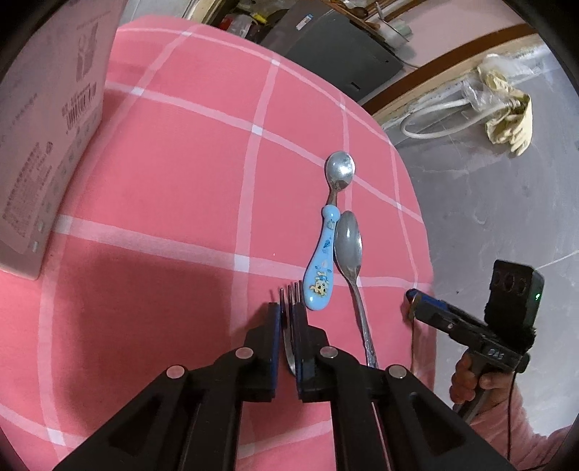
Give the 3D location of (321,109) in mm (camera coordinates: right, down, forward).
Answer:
(38, -153, 201)

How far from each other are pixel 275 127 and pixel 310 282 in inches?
5.02

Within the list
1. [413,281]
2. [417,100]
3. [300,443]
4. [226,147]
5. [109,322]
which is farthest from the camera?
[417,100]

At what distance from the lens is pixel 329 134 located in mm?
202

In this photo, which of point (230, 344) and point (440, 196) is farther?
point (440, 196)

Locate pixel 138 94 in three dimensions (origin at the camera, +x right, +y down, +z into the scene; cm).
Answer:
(-10.3, -11.0, 10.0)

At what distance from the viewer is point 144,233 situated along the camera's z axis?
9.4 centimetres

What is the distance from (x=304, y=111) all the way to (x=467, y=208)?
2.069 ft

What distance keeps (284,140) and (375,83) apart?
3.552 ft

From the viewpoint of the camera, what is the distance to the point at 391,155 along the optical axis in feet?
0.899

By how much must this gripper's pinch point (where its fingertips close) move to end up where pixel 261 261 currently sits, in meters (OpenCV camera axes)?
(-0.014, -0.030, 0.000)

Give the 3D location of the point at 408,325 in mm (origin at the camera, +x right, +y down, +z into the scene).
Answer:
(126, 75, 196)

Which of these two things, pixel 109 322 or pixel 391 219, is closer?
pixel 109 322

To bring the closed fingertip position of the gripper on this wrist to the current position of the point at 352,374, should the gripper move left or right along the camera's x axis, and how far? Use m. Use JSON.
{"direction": "right", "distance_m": 0.022}

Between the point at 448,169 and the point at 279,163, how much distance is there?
712 mm

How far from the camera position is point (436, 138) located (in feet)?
1.932

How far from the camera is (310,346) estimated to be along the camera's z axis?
0.082m

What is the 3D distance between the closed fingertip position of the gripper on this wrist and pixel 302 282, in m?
0.024

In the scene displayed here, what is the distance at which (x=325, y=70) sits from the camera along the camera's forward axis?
74.7 cm

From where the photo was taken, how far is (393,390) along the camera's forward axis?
0.054 meters

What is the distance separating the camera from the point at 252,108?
154mm

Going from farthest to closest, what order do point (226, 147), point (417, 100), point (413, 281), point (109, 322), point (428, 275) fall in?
1. point (417, 100)
2. point (428, 275)
3. point (413, 281)
4. point (226, 147)
5. point (109, 322)

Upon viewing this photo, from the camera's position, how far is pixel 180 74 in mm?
118

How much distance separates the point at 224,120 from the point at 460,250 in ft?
2.284

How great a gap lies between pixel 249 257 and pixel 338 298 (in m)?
0.074

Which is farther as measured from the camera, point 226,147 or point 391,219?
point 391,219

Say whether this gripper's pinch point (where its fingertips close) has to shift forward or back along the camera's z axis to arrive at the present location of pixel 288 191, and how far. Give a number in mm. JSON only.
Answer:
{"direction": "forward", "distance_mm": 28}
